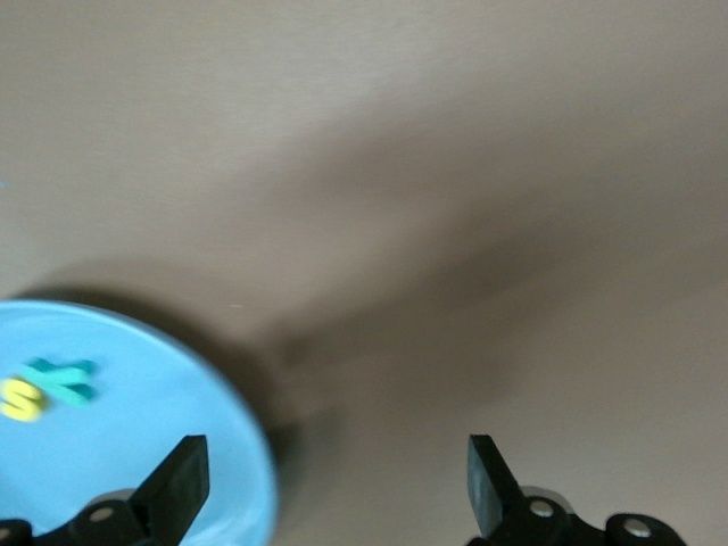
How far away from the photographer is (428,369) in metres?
0.220

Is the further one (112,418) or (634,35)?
(112,418)

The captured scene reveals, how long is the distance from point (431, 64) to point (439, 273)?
88 mm

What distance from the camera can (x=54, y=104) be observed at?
0.598 ft

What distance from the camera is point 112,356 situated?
213mm

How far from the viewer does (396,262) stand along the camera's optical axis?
202 mm

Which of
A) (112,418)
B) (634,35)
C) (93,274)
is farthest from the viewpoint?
(112,418)

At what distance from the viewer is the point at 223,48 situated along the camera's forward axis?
174 mm

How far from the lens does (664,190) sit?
0.189 meters

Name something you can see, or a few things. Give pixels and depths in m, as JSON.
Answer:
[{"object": "round medium-blue plate", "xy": [171, 388], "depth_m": 0.219}]

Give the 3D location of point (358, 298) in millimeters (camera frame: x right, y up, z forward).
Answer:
(-4, -10, 208)

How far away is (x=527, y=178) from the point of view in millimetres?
189

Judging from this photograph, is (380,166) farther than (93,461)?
No

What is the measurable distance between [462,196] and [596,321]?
0.091 m

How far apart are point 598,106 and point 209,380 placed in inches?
7.91

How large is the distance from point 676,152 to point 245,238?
18.9 cm

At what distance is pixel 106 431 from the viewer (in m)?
0.231

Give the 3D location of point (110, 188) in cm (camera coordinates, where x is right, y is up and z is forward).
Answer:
(-11.3, 4.0, 19.3)
